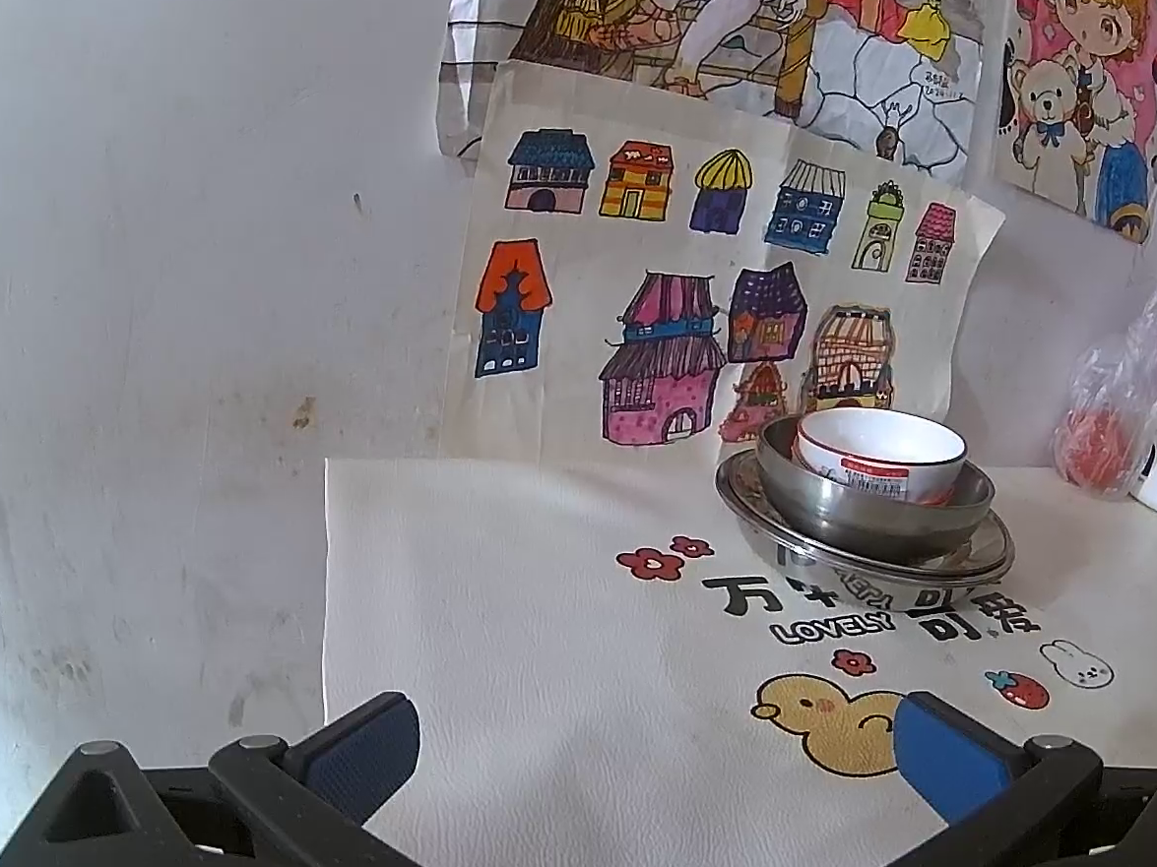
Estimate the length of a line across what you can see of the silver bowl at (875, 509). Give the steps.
Actual span ~ 11.1 cm
Opposite edges: (759, 469), (979, 526)
Span in the image = sqrt((979 - 759)**2 + (526 - 469)**2) = 227 px
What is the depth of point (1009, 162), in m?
0.48
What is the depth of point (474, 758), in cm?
22.0
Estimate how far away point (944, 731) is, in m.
0.12
